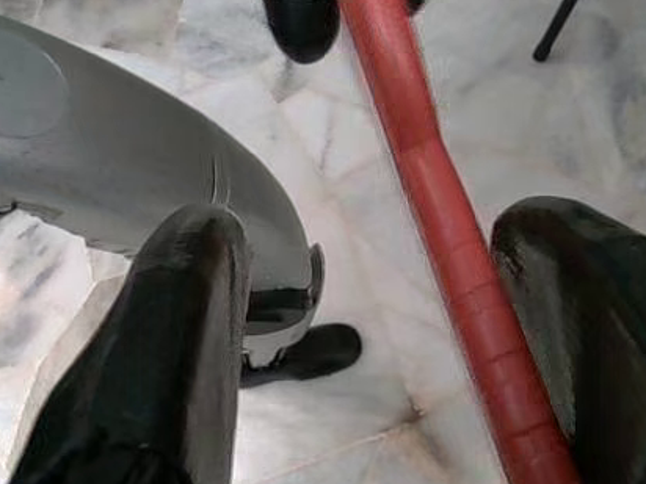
Query: Which one's nearer, the point at (355,248) or the point at (181,345)?
Result: the point at (181,345)
Query: What's the camera's distance to the point at (66,309), in cm?
Result: 81.8 cm
Query: Where along the depth axis is the point at (276,445), counting from the camera, in cm?
Result: 71.7 cm
